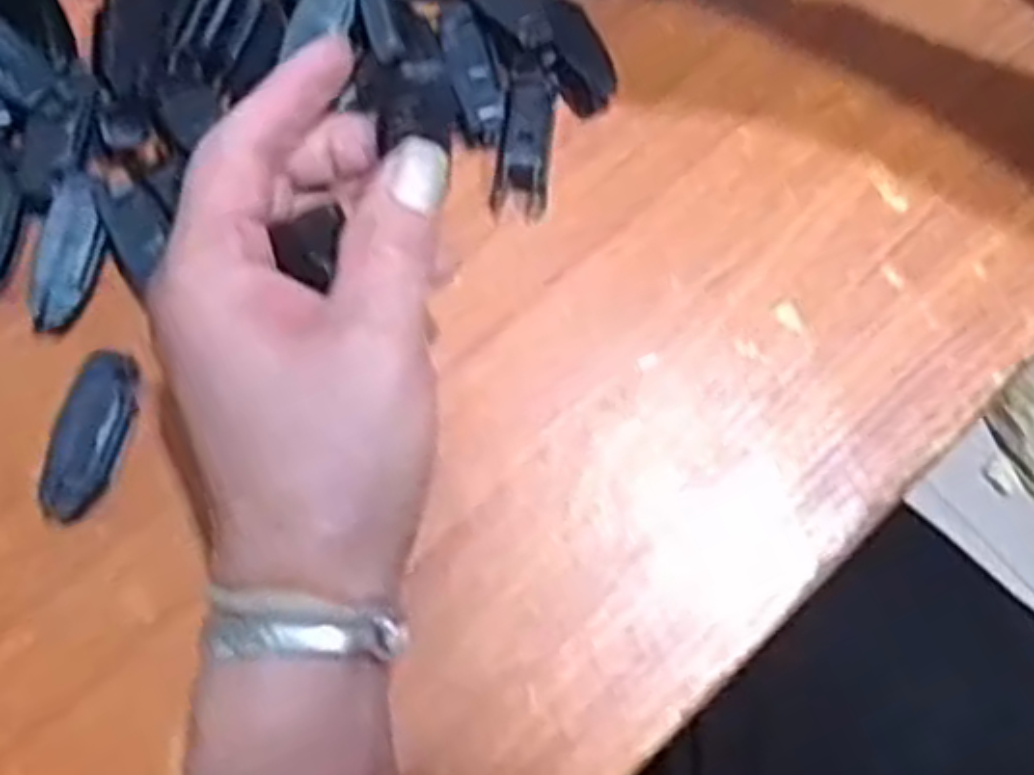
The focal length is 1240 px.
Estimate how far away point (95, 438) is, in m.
0.37
